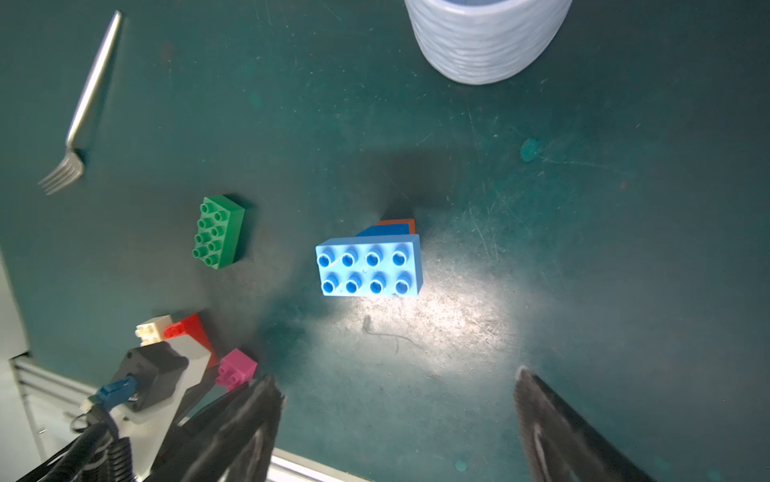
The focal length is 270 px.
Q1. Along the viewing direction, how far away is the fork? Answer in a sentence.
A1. That's 0.31 m.

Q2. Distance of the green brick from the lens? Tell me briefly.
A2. Around 0.27 m.

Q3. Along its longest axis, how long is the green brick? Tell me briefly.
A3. around 0.07 m

